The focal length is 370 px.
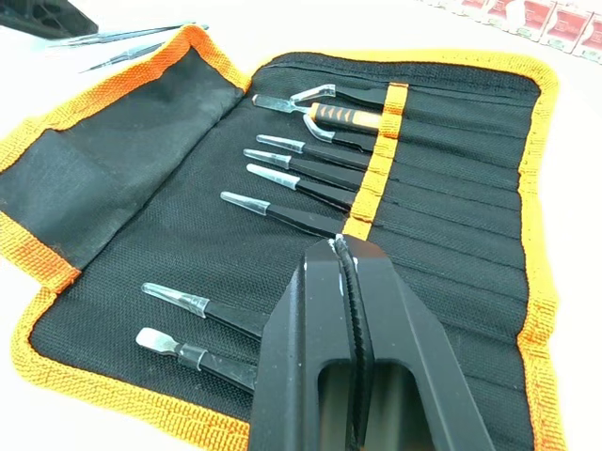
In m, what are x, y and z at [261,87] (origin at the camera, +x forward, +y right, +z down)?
(0.213, -0.023, -0.079)

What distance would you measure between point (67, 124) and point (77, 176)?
0.029m

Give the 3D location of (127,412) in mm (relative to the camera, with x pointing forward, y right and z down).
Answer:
(104, -50, 54)

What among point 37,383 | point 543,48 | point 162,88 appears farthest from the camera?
point 543,48

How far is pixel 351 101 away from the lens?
0.197 meters

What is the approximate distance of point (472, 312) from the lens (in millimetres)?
121

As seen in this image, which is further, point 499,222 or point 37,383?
point 499,222

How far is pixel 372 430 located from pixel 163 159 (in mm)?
140

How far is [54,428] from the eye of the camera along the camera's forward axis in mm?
100

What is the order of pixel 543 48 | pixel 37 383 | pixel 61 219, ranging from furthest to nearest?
pixel 543 48, pixel 61 219, pixel 37 383

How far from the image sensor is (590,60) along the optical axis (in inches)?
10.70

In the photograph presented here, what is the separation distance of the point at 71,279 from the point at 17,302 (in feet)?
0.065

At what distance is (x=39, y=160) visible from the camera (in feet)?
0.451

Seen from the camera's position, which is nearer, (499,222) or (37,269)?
(37,269)

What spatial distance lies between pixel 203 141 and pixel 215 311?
0.302 ft

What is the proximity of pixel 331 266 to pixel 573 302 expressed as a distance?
0.107 meters

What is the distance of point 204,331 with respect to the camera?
0.395 ft

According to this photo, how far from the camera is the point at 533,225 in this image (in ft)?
0.488

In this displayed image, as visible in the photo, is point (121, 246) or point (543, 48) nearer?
point (121, 246)

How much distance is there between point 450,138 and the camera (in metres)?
0.177

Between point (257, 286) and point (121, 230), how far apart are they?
6.1 centimetres

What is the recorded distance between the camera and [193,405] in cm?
10.4

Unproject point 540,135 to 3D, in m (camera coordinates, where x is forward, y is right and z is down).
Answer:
(0.174, 0.114, -0.042)
